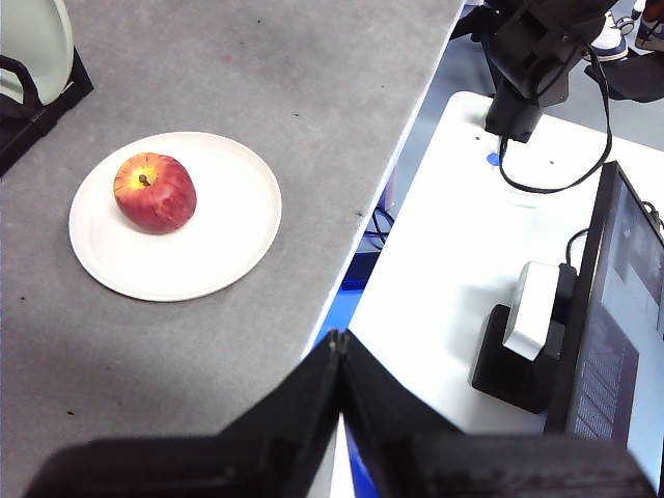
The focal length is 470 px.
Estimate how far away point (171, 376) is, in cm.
41.0
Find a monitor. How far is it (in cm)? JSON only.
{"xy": [607, 396], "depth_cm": 33.0}
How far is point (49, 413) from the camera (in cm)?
38.6
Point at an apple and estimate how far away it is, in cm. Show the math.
Position in the image: (153, 187)
Edge pixels: (125, 162), (185, 222)
Size in pixels = √((185 − 125)² + (222 − 162)²) = 85 px
Actual size ≈ 7.8 cm
Depth = focal length × actual size / size in pixels = 470 × 7.8 / 85 = 43.1 cm
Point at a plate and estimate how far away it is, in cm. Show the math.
Position in the image: (192, 261)
Edge pixels: (70, 216), (279, 216)
Size in pixels = 279 − 70 = 209 px
Actual size ≈ 19.8 cm
Depth = focal length × actual size / size in pixels = 470 × 19.8 / 209 = 44.5 cm
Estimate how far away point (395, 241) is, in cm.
50.1
